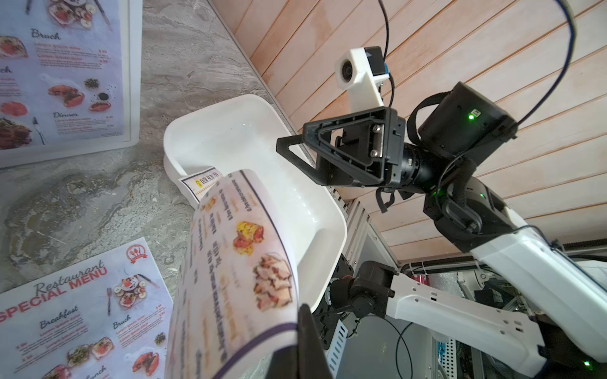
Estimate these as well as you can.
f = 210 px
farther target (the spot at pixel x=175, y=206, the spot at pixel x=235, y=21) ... the spot at pixel x=235, y=21
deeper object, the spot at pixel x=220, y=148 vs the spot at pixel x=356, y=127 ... the spot at pixel x=220, y=148
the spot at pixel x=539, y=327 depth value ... 31 cm
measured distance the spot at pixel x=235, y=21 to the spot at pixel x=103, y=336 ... 68 cm
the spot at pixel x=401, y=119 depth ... 19 cm
